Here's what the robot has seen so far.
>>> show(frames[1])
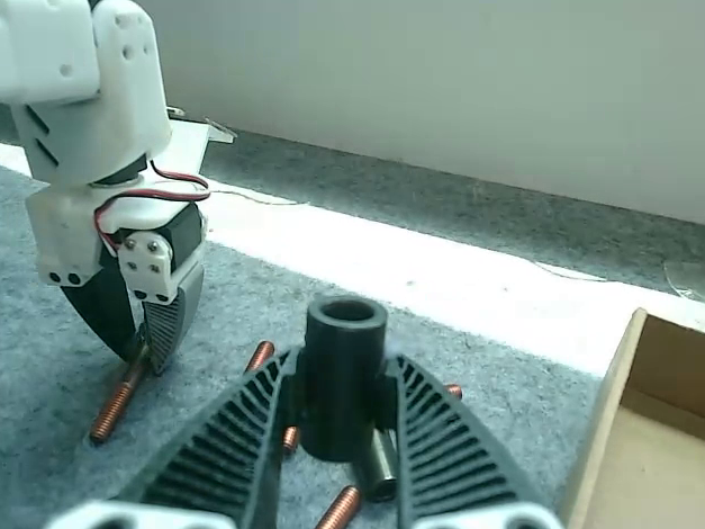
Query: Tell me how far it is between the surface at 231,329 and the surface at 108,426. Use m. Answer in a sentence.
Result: In the real scene, the surface at 231,329 and the surface at 108,426 are separated by 0.083 m, point to point.
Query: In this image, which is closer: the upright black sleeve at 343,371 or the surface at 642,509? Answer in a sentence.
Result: Checking the upright black sleeve at 343,371 against the surface at 642,509, the one with less depth is the upright black sleeve at 343,371.
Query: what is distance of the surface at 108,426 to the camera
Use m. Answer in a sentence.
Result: Looking through the camera, the surface at 108,426 is about 0.246 m away.
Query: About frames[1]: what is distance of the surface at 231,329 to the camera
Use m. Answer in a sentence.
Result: Along the camera's viewing axis, the surface at 231,329 is 0.306 m out.
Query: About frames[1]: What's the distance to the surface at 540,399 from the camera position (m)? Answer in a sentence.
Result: The z-distance from the camera to the surface at 540,399 is 0.264 m.
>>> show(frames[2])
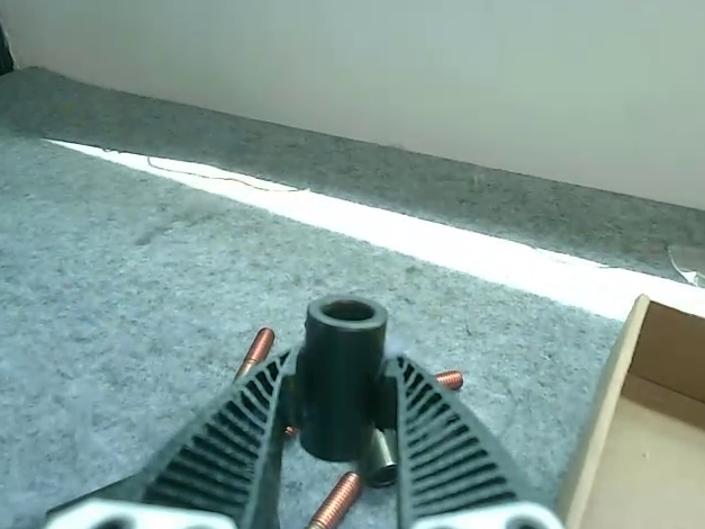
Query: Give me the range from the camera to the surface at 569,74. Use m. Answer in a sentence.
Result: The surface at 569,74 appears at a camera distance of 0.395 m.
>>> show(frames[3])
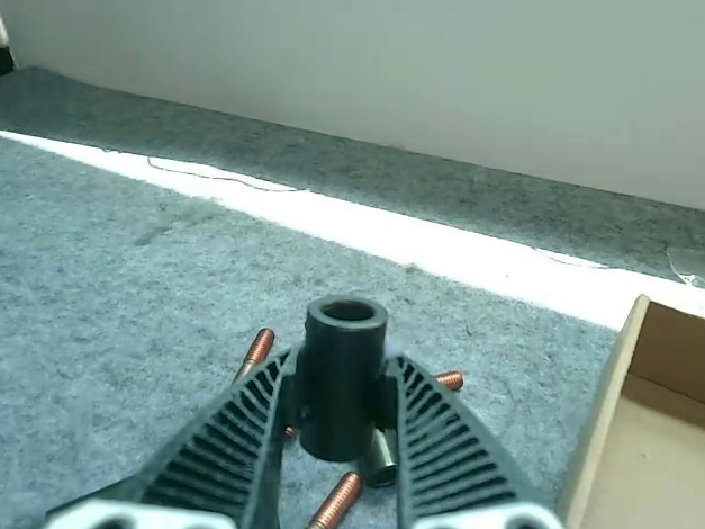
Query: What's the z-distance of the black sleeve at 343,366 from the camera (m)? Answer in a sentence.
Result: The range from the camera to the black sleeve at 343,366 is 0.116 m.
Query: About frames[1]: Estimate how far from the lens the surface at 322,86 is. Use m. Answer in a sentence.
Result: Measured from the camera, the surface at 322,86 is 0.493 m away.
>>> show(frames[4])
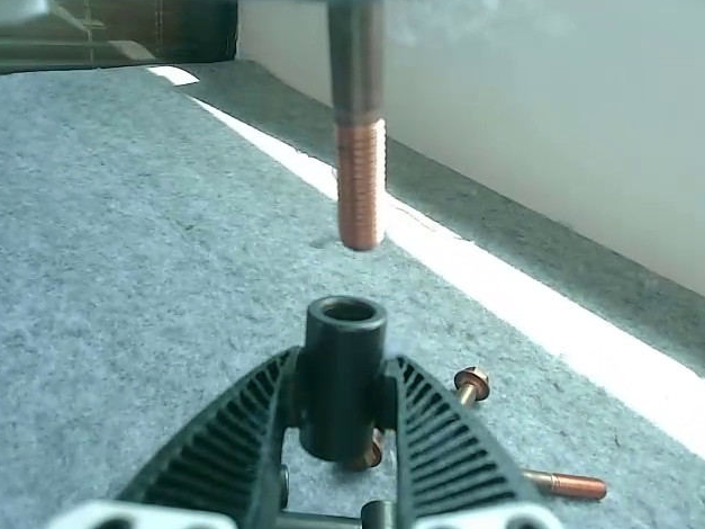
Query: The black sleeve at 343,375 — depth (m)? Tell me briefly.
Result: The black sleeve at 343,375 sits 0.118 m from the camera.
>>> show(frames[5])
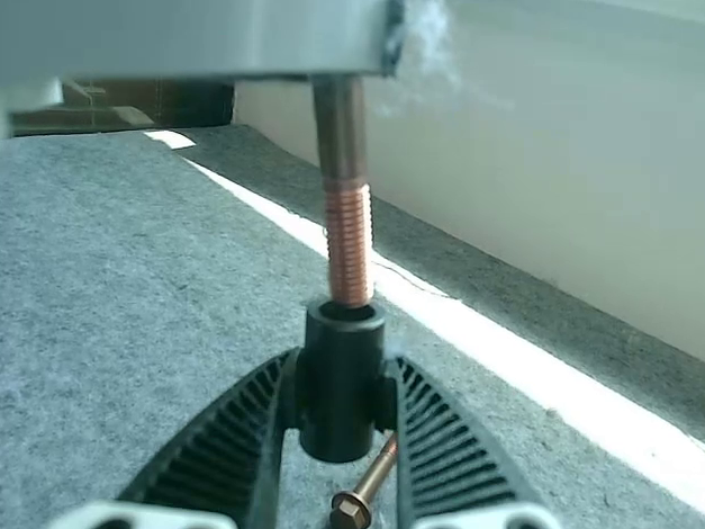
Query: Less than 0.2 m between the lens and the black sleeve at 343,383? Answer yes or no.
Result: Yes
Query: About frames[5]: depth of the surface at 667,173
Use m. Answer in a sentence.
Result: The surface at 667,173 has a depth from the camera of 0.406 m.
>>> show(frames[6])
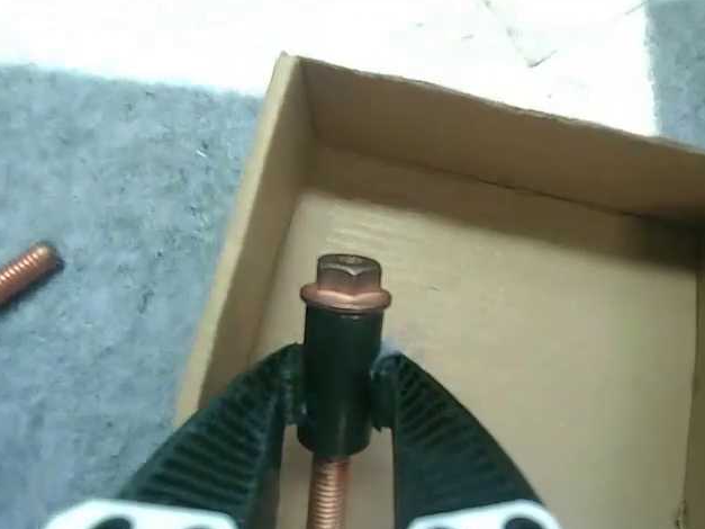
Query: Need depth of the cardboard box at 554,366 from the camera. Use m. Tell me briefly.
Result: The depth of the cardboard box at 554,366 is 0.163 m.
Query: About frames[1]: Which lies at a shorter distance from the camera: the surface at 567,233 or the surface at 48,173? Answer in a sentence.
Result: For the surface at 567,233 versus the surface at 48,173, closer to the camera is the surface at 48,173.
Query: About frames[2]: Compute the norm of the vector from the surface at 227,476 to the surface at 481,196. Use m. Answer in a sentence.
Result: The distance of the surface at 227,476 from the surface at 481,196 is about 0.369 m.
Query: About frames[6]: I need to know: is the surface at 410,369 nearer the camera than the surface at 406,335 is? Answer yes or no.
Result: Yes
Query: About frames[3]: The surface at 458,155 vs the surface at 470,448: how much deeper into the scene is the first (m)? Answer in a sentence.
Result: The depth offset of the surface at 458,155 relative to the surface at 470,448 is 0.384 m.
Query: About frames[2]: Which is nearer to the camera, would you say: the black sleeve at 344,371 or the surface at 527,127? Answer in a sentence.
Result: Of the surface at 527,127 and the black sleeve at 344,371, the one nearer the lens is the black sleeve at 344,371.
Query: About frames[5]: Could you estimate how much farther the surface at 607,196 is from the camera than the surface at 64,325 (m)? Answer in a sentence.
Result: The surface at 607,196 sits deeper in the scene than the surface at 64,325, by 0.112 m.
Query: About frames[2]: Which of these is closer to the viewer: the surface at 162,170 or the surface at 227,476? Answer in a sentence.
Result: Looking at the surface at 162,170 and the surface at 227,476, the camera sits closer to the surface at 227,476.
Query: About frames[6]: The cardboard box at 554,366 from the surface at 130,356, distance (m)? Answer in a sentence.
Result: distance from the cardboard box at 554,366 to the surface at 130,356 is roughly 0.134 m
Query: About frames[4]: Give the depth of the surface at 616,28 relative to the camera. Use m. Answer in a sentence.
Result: Relative to the camera, the surface at 616,28 sits at a depth of 0.401 m.
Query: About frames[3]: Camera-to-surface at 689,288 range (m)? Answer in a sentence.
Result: The z-distance from the camera to the surface at 689,288 is 0.327 m.
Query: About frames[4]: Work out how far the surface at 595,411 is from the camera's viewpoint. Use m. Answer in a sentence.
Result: The distance from the camera to the surface at 595,411 is 0.293 m.
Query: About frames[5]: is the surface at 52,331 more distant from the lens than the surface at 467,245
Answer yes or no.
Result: No
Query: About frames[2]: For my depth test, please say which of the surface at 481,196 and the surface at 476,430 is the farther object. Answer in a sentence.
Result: Between the surface at 481,196 and the surface at 476,430, the more distant from the lens is the surface at 481,196.
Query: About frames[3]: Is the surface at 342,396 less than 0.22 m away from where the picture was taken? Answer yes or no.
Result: Yes
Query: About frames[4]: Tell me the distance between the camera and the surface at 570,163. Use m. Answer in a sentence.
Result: Along the camera's viewing axis, the surface at 570,163 is 0.462 m out.
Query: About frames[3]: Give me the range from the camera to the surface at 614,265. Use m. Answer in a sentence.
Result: The distance between the lens and the surface at 614,265 is 0.347 m.
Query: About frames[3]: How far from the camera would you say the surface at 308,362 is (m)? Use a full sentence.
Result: The camera's distance to the surface at 308,362 comes out to 0.118 m.
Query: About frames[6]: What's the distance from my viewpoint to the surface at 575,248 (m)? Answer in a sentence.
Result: The z-distance from the camera to the surface at 575,248 is 0.170 m.
